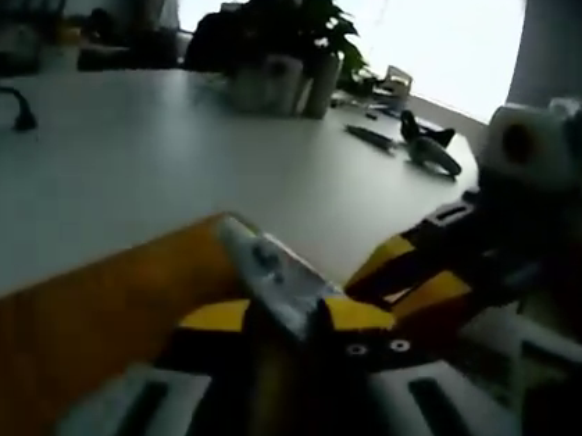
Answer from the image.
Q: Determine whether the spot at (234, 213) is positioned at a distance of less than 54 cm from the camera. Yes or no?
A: yes
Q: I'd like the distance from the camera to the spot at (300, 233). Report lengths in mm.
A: 249
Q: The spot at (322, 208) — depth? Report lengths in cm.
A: 30.0
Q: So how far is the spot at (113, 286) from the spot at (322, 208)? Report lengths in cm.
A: 22.0
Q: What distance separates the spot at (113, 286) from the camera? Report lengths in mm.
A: 120
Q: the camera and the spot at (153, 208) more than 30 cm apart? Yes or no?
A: no
